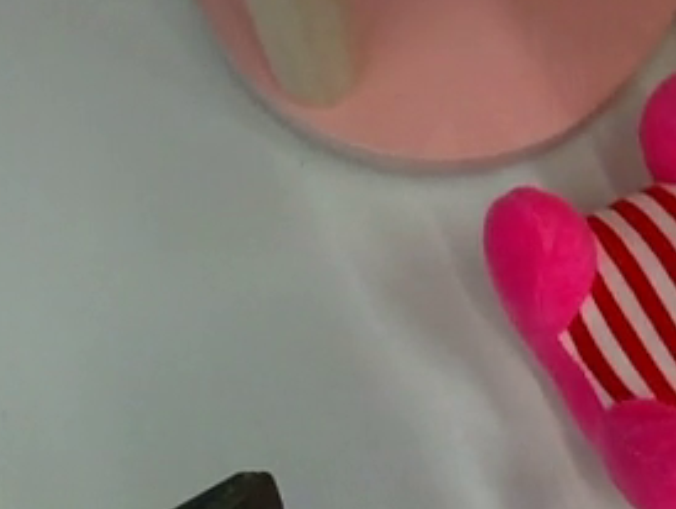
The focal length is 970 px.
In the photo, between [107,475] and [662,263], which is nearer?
[662,263]

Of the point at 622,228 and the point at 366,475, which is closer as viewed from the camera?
the point at 622,228

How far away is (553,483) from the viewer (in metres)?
0.34

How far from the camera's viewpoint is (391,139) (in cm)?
34.5

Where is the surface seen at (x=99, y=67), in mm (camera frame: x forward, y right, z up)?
(383, -84, 66)

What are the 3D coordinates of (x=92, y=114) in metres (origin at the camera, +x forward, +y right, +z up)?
(0.380, -0.086, 0.049)

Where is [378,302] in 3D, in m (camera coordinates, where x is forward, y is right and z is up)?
(0.357, 0.015, -0.018)

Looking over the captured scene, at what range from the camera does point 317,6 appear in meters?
0.29

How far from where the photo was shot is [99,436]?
1.165ft

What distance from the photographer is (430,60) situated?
0.35 m

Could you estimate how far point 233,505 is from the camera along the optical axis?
0.425ft

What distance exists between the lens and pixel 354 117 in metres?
0.35

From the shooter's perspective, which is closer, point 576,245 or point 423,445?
point 576,245

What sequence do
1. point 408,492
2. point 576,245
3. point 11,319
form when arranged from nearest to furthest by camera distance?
point 576,245
point 408,492
point 11,319

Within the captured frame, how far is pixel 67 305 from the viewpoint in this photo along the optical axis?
0.37 metres

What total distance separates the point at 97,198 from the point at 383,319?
0.11 meters

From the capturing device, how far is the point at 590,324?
0.29 metres

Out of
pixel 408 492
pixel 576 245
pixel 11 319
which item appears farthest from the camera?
pixel 11 319

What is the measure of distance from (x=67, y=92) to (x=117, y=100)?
0.058 feet

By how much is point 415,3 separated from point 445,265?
0.09 meters

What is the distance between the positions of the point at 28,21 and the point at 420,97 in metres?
0.15

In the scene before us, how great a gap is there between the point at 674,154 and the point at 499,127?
6.4 cm

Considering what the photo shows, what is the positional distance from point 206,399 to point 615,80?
0.607 ft
